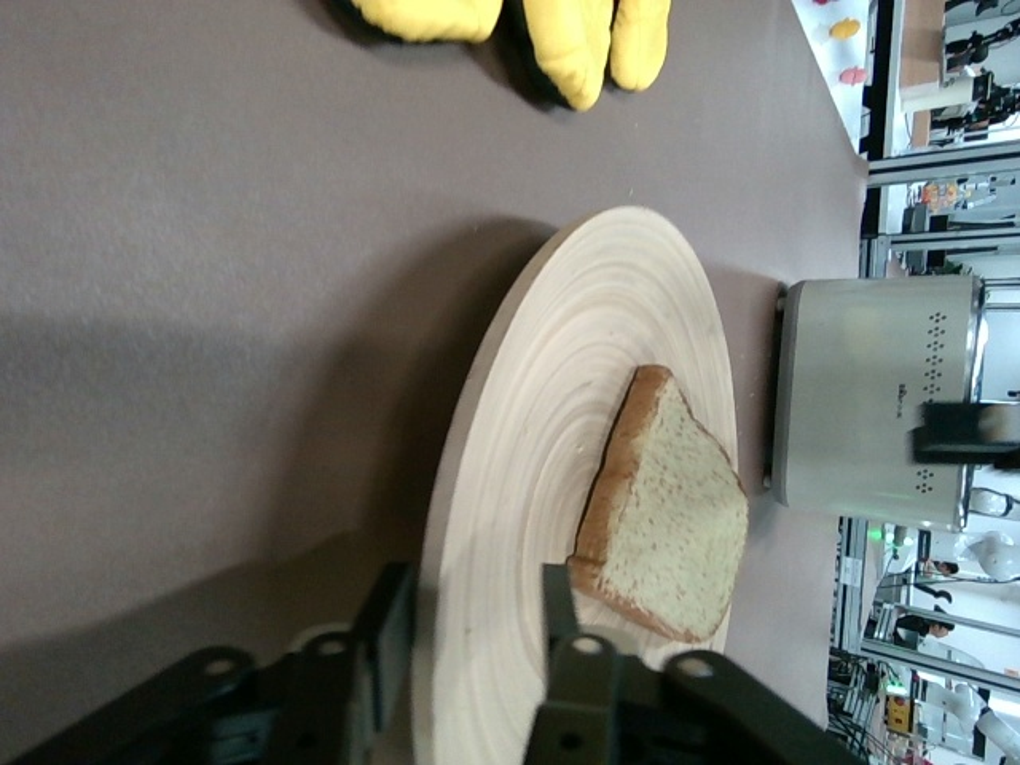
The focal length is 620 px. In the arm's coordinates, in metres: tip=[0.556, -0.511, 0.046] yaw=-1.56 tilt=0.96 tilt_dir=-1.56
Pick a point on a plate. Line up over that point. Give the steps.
Plate: at (542, 448)
Going straight down, the gripper lands at: (448, 614)
Gap right in the image ≈ 0.077 m
Gap up in the image ≈ 0.032 m
Image right, in the arm's axes = (cos(yaw), sin(yaw)) = (cos(-1.56), sin(-1.56)) = (0.011, -1.000)
Image up, in the arm's axes = (-sin(yaw), cos(yaw)) = (1.000, 0.011)
Move = gap right × image right + gap up × image up = 0.077 × (0.011, -1.000) + 0.032 × (1.000, 0.011) = (0.033, -0.077) m
Goal = tip + move = (0.556, -0.511) + (0.033, -0.077) = (0.589, -0.588) m
Distance to move = √(0.033² + (-0.077)²) = 0.084 m
Lined up before the move (within 0.02 m)? 0.084 ≥ 0.02, so no
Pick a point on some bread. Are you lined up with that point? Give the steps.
Bread: at (670, 525)
Going straight down, the gripper lands at: (448, 614)
Gap right in the image ≈ 0.163 m
Gap up in the image ≈ -0.019 m, ignoring height (the point only appears above the landing spot because of the viewpoint)
Image right, in the arm's axes = (cos(yaw), sin(yaw)) = (cos(-1.56), sin(-1.56)) = (0.011, -1.000)
Image up, in the arm's axes = (-sin(yaw), cos(yaw)) = (1.000, 0.011)
Move = gap right × image right + gap up × image up = 0.163 × (0.011, -1.000) + (-0.019) × (1.000, 0.011) = (-0.017, -0.163) m
Goal = tip + move = (0.556, -0.511) + (-0.017, -0.163) = (0.539, -0.674) m
Distance to move = √((-0.017)² + (-0.163)²) = 0.164 m
Lined up (within 0.02 m)? 0.164 ≥ 0.02, so no
